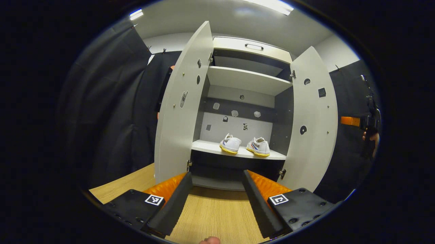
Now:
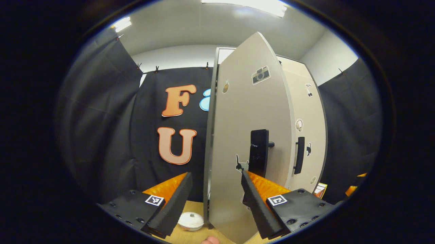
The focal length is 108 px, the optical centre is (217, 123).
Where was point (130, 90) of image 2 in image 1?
[139, 67]
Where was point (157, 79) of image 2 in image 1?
[164, 59]
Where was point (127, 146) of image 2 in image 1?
[131, 112]
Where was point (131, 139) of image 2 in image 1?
[135, 106]
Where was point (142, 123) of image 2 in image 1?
[146, 94]
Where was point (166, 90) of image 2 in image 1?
[170, 68]
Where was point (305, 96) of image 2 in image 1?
hidden
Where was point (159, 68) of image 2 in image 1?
[166, 50]
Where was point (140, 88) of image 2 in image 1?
[148, 66]
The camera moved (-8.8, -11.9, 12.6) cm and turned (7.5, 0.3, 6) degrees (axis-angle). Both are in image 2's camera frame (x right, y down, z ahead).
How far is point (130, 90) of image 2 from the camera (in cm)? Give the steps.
Same point in image 1: (139, 67)
Lens distortion: too large to triangulate
Depth by eye ≈ 60.2 cm
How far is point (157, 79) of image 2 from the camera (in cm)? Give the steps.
Same point in image 1: (164, 59)
Lens distortion: too large to triangulate
Depth by eye ≈ 80.1 cm
